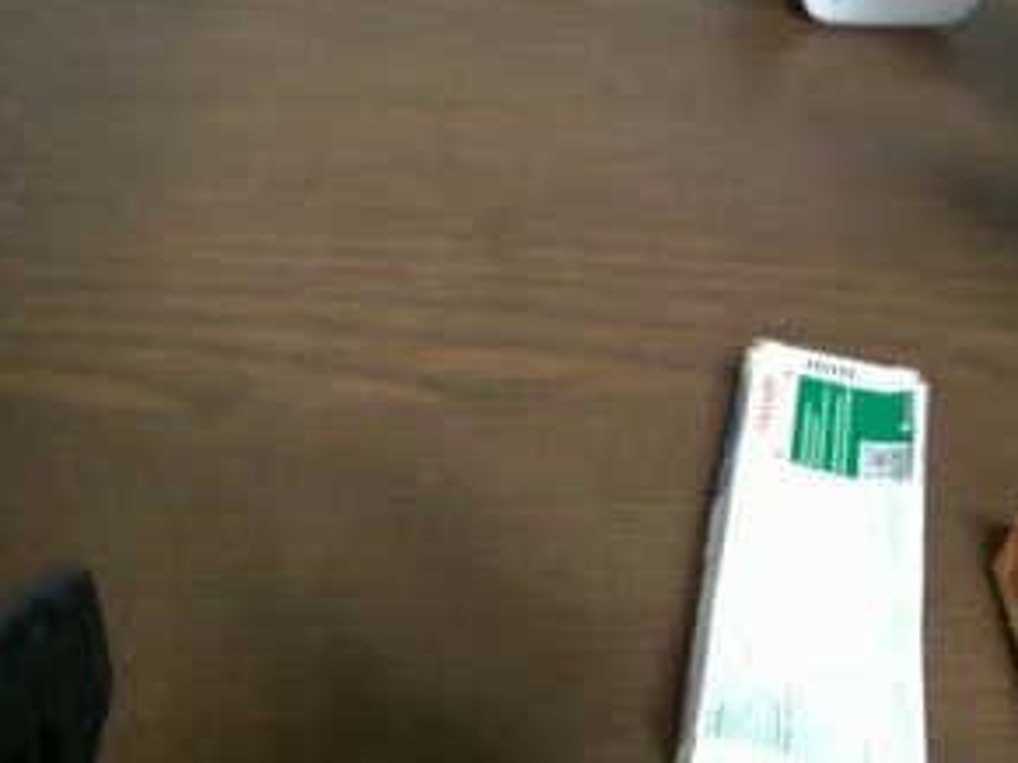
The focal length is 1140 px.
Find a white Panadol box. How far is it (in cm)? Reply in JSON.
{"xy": [806, 698], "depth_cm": 25.6}
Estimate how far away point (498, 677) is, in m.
0.276
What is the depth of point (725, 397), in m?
0.352
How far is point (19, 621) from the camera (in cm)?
8.3
